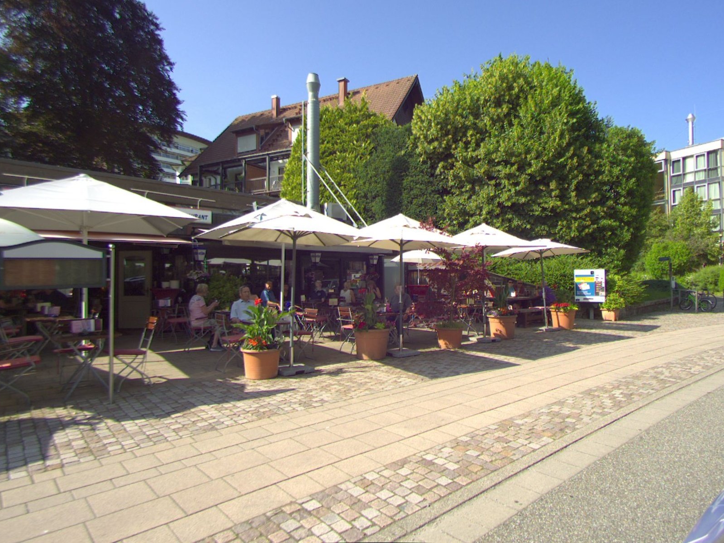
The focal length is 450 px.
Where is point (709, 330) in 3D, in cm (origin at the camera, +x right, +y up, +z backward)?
(900, -145, -1131)

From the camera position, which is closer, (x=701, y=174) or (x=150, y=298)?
(x=150, y=298)

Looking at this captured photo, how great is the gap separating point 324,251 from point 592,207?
1005 cm

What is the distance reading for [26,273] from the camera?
4829mm

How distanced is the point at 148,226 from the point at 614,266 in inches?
588

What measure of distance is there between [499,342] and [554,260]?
832 centimetres

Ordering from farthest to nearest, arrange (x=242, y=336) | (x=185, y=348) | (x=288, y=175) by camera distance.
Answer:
(x=288, y=175) > (x=185, y=348) > (x=242, y=336)

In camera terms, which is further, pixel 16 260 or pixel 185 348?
pixel 185 348

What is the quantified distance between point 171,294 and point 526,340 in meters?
8.76

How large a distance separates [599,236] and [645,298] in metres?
2.76

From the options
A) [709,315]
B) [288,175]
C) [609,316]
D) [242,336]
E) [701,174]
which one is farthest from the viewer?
[701,174]

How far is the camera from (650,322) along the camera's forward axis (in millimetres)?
12902

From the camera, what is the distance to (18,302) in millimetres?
10909

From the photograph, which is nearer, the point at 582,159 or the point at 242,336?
the point at 242,336

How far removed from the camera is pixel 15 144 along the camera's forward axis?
1203 inches

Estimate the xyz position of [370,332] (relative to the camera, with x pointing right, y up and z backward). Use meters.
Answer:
(0.16, -1.02, -7.78)

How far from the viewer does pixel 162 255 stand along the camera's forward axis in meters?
14.9

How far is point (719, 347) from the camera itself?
859cm

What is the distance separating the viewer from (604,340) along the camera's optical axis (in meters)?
9.55

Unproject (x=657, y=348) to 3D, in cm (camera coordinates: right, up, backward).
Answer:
(577, -145, -856)

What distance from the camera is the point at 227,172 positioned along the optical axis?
3448 cm

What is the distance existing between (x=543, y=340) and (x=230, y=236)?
6801 mm

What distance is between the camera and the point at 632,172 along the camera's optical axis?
1608 cm
